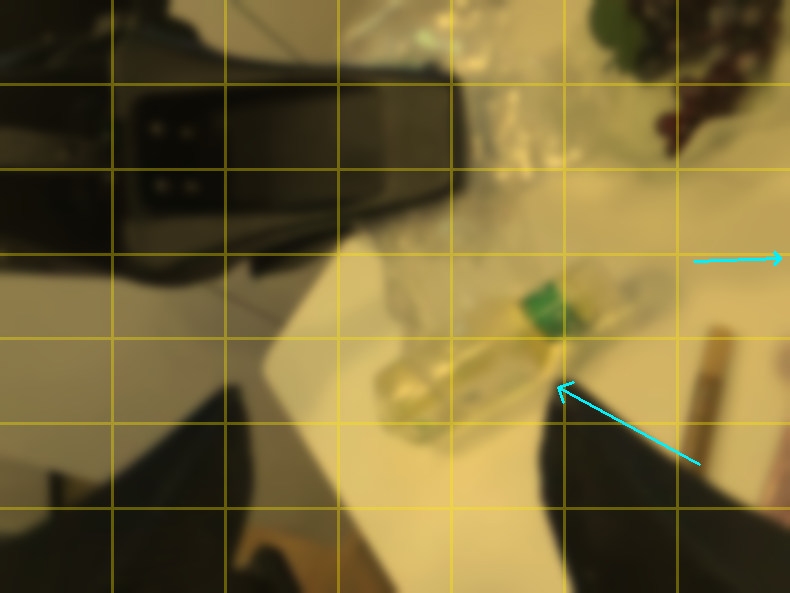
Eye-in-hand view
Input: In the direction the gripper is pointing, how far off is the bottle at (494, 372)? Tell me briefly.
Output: Estimated 27.6cm.
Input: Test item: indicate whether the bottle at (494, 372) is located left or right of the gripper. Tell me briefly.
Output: Confirmed: right.
